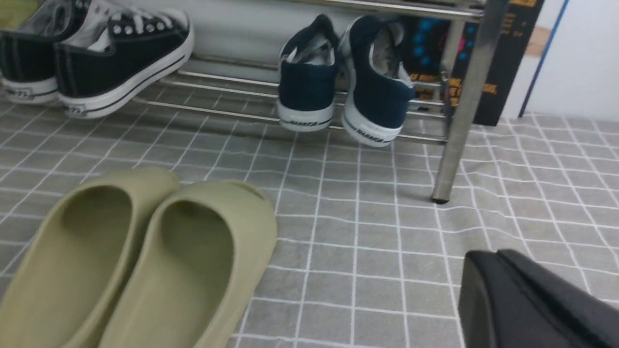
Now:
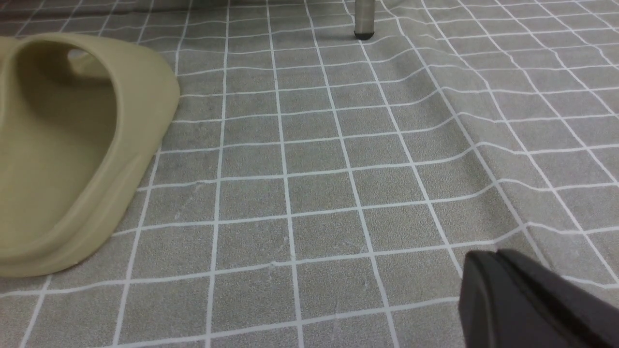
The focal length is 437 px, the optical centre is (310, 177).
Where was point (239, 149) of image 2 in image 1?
[316, 307]
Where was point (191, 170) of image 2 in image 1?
[276, 321]
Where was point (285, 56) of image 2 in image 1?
[367, 210]
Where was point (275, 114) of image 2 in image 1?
[351, 274]
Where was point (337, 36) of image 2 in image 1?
[415, 196]
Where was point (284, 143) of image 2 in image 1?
[355, 308]
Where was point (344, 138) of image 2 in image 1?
[407, 314]
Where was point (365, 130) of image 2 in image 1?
[427, 310]
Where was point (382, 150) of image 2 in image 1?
[439, 336]
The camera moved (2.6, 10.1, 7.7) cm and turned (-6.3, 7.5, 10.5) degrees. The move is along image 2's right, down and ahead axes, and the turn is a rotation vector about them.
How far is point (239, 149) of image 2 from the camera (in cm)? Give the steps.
In image 1: (316, 307)
Lens distortion: small
Without the rotation = (316, 307) rotated by (6.3, -7.5, -10.5) degrees = (278, 259)
Disparity in y = 259 - 149 = 110 px
Pixels from centre = 259 - 177 = 82 px
Depth = (focal length * move down - pixels from centre * move ahead) / disparity = (437 * 10.1 - 82 * 7.7) / 110 = (4413.7 - 631.4) / 110 = 3782.3 / 110 = 34.4 cm
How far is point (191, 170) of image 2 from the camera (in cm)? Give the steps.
In image 1: (276, 321)
Lens distortion: small
Without the rotation = (276, 321) rotated by (6.3, -7.5, -10.5) degrees = (242, 280)
Disparity in y = 280 - 170 = 110 px
Pixels from centre = 280 - 177 = 103 px
Depth = (focal length * move down - pixels from centre * move ahead) / disparity = (437 * 10.1 - 103 * 7.7) / 110 = (4413.7 - 793.1) / 110 = 3620.6 / 110 = 32.9 cm
